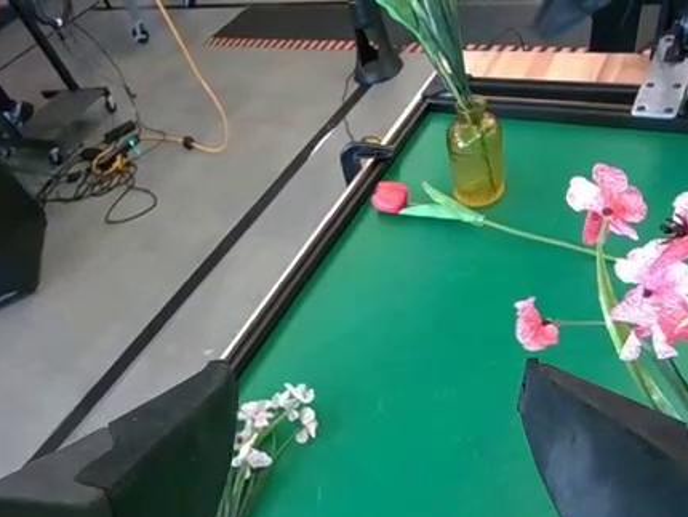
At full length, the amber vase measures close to 12.4 centimetres.
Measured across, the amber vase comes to 6.0 centimetres.
